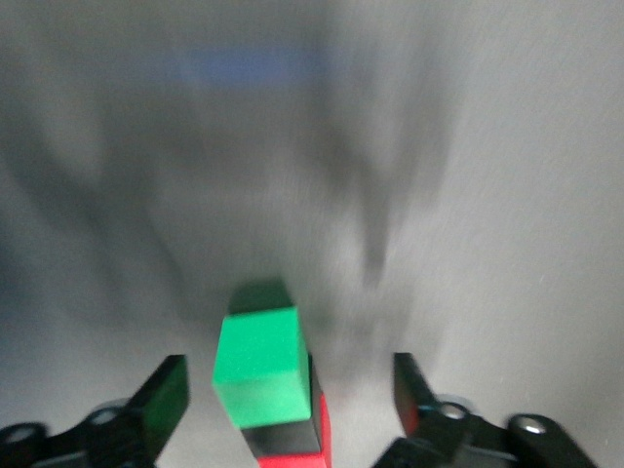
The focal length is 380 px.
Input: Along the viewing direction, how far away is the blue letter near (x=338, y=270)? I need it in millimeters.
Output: I can't find the blue letter in this picture.
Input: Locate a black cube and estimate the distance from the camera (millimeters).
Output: (x=284, y=440), 161 mm
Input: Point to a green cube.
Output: (x=258, y=366)
